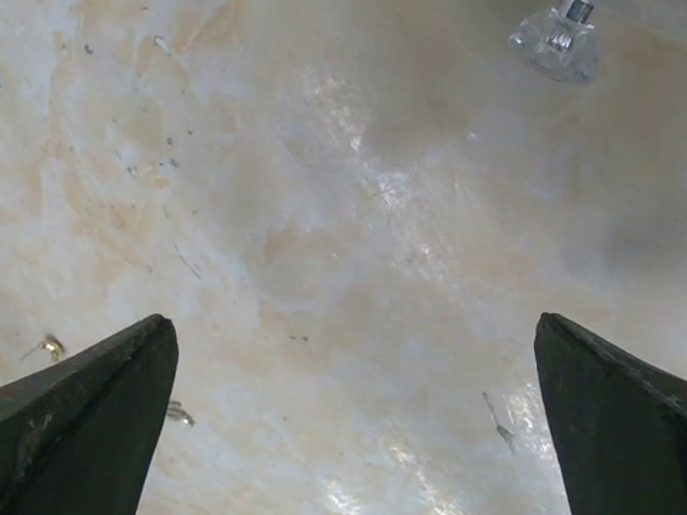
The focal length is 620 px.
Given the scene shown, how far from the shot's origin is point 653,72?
12.7 centimetres

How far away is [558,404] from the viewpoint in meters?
0.13

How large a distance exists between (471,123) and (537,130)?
16 millimetres

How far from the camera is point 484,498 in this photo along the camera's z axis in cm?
22.9

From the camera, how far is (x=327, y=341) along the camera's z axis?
0.22 m

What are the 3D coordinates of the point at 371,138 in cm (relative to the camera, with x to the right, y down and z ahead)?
(0.8, -3.2, 16.7)

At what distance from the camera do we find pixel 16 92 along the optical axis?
22.2 cm

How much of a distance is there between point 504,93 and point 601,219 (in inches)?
1.56

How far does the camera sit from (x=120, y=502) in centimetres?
11.7

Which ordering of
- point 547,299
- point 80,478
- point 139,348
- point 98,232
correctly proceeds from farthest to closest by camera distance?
1. point 98,232
2. point 547,299
3. point 139,348
4. point 80,478

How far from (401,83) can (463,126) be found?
19 mm

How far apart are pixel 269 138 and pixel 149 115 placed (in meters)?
0.04

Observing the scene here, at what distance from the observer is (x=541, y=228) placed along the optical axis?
0.16m

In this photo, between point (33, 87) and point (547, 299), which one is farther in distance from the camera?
point (33, 87)

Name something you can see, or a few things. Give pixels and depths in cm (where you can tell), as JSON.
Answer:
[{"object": "box wall", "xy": [680, 15], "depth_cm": 9.8}, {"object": "clear stud", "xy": [556, 35]}]

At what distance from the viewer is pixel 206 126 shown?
191 millimetres

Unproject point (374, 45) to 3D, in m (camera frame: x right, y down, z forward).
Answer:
(0.008, -0.053, 0.152)

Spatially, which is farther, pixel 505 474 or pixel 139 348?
pixel 505 474
